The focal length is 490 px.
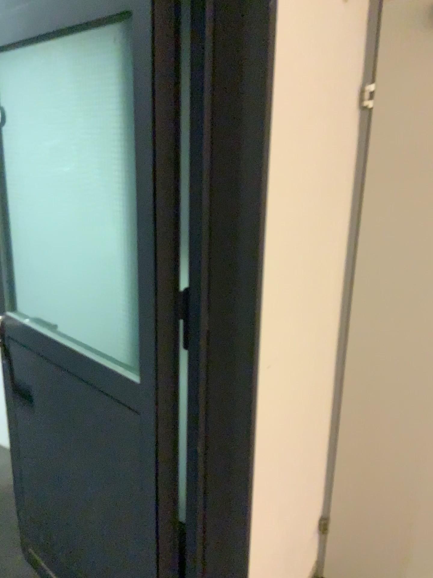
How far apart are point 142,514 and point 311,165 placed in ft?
3.24

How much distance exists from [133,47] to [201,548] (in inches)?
45.4

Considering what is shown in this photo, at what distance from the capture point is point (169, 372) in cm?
114

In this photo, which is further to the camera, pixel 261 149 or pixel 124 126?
pixel 124 126

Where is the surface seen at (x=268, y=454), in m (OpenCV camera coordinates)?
(0.14, 0.44, 1.25)

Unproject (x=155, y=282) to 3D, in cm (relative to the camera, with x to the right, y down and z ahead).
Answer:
(-13, 0, 108)

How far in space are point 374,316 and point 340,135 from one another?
58 centimetres

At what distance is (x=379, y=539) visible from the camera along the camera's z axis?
173cm

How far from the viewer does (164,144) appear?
3.32ft

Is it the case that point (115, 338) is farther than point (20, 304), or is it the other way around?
point (20, 304)

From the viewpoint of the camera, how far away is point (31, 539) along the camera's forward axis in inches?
72.7

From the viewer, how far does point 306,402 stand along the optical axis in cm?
152

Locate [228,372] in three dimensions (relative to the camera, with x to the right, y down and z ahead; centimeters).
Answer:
(3, 19, 103)

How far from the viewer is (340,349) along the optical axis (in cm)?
166

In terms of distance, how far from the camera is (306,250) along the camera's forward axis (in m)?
1.29

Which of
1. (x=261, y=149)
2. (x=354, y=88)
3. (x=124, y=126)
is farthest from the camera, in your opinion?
(x=354, y=88)

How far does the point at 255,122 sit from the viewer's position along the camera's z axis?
2.91ft

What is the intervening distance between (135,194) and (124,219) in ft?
0.27

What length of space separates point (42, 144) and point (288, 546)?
147 cm

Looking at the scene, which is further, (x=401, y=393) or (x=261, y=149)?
(x=401, y=393)

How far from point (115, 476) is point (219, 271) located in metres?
0.70

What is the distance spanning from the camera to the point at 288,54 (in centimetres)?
102

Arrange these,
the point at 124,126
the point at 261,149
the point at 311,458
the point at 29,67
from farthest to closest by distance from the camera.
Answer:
the point at 311,458 > the point at 29,67 > the point at 124,126 > the point at 261,149
